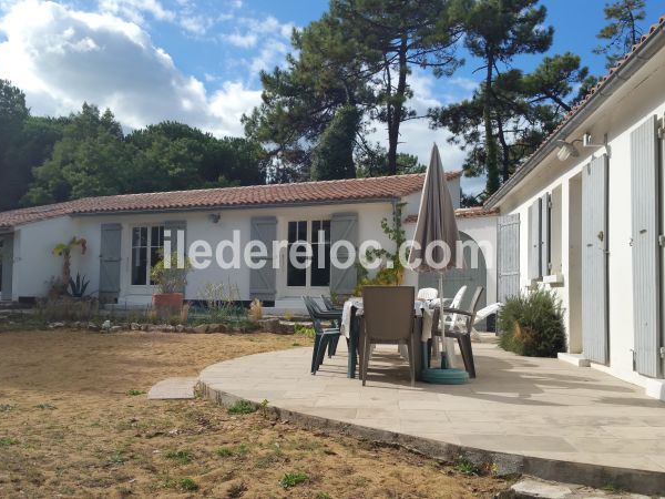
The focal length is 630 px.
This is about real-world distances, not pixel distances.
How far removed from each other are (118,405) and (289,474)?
262cm

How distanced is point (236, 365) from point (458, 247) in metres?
2.75

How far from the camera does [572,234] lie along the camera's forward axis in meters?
7.62

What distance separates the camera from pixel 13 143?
90.5 ft

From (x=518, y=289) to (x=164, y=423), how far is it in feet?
23.2

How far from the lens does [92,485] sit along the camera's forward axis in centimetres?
321

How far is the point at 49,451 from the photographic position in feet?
12.5

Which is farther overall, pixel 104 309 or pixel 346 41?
pixel 346 41

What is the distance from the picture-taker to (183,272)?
13.8 metres

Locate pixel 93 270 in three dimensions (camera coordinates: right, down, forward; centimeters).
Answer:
(-624, 54, 1639)

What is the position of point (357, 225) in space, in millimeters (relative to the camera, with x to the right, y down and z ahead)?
(533, -510, 13433)

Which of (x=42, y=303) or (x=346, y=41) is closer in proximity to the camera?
(x=42, y=303)

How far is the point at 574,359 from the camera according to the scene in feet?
23.0

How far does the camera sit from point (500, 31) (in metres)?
21.7

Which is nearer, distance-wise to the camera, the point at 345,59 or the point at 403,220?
the point at 403,220

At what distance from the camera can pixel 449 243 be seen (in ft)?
20.1

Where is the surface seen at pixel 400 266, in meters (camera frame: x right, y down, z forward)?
(1.36, 0.34, 12.57)

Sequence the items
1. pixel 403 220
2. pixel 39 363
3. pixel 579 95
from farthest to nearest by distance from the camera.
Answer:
pixel 579 95 → pixel 403 220 → pixel 39 363

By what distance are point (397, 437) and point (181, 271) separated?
10.7 m

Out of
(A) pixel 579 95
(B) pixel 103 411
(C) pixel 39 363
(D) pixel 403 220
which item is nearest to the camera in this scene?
(B) pixel 103 411

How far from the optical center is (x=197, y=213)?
595 inches

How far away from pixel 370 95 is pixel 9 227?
533 inches

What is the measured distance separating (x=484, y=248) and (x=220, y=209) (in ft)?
19.8
